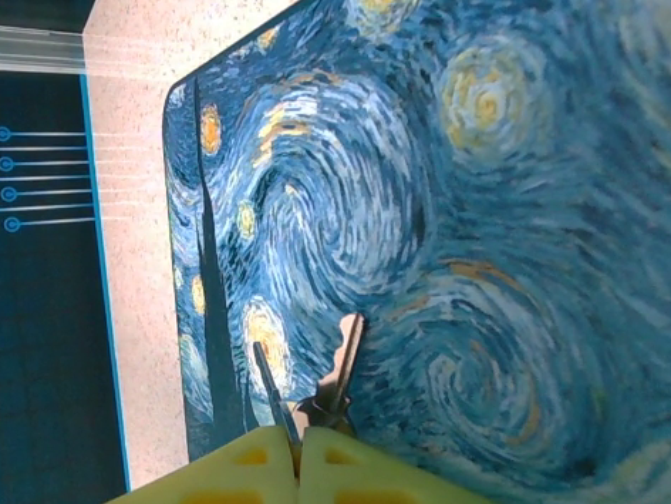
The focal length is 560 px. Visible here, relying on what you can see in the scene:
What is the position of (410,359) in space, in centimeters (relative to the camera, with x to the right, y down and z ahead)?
(1.1, 1.7, 8.8)

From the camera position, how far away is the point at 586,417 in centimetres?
6.5

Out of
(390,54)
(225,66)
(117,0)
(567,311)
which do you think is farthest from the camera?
(117,0)

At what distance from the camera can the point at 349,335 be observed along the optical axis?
0.10m

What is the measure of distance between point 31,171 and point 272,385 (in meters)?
0.65

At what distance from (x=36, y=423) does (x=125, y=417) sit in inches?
5.14

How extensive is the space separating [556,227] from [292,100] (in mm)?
63

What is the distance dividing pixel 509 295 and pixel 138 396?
537 millimetres

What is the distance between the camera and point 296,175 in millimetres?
112

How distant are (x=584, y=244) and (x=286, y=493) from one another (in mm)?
46

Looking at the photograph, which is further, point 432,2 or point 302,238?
point 302,238

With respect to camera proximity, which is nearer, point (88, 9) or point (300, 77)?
point (300, 77)

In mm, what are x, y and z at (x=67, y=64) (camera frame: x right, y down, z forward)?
(-331, -231, 659)

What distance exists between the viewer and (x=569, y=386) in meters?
0.07

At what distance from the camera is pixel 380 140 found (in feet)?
0.30

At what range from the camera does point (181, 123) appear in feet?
0.53

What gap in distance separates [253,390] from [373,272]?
0.05 metres

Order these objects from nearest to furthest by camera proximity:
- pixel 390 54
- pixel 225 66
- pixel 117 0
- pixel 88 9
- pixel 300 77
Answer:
pixel 390 54, pixel 300 77, pixel 225 66, pixel 117 0, pixel 88 9

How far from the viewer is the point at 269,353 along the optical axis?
124 mm

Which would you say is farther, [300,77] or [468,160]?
[300,77]

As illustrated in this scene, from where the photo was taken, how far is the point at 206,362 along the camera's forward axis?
154 millimetres

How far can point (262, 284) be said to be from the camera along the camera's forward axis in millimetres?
126

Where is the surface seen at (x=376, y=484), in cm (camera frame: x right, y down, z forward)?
(0.5, 3.0, 7.2)
